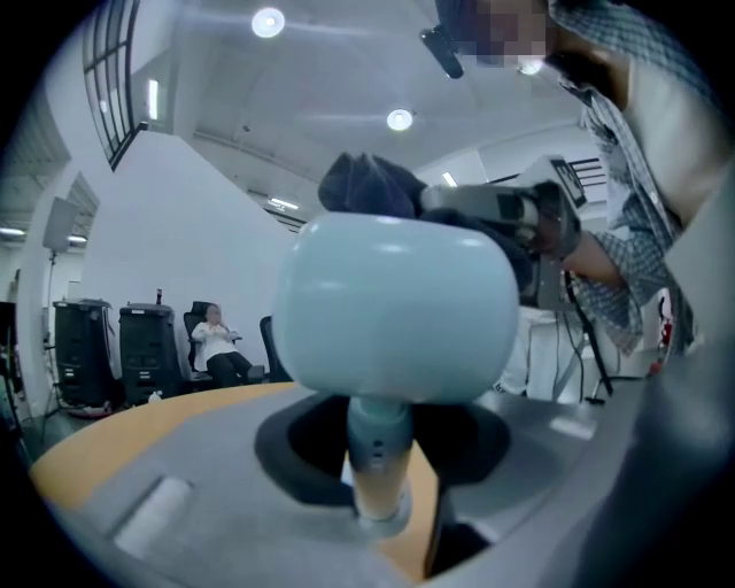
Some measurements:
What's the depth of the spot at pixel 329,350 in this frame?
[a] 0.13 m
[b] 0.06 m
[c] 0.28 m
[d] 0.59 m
[b] 0.06 m
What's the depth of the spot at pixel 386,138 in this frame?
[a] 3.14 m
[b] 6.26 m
[a] 3.14 m
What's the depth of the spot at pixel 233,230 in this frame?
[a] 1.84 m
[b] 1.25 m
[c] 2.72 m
[a] 1.84 m
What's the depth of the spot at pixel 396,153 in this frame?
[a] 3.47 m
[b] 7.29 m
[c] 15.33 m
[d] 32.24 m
[a] 3.47 m
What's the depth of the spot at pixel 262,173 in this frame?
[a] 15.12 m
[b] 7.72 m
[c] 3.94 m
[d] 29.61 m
[c] 3.94 m
